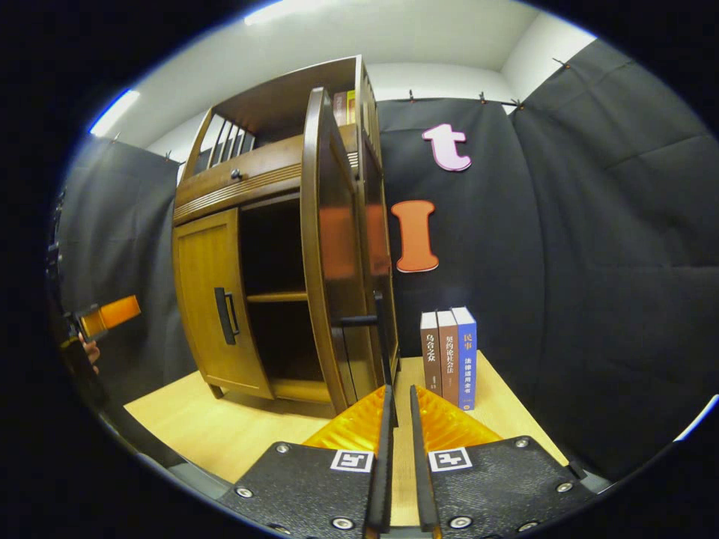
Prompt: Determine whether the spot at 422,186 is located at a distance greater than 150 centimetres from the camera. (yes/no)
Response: No

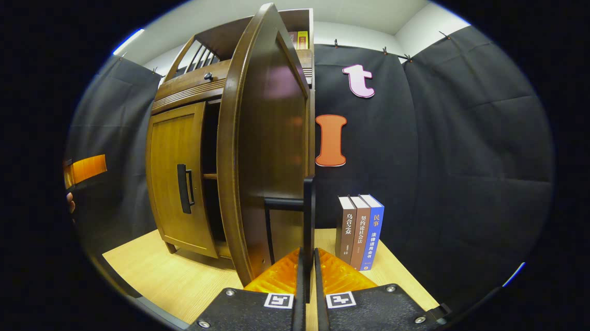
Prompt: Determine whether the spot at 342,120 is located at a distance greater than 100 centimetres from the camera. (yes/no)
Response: No

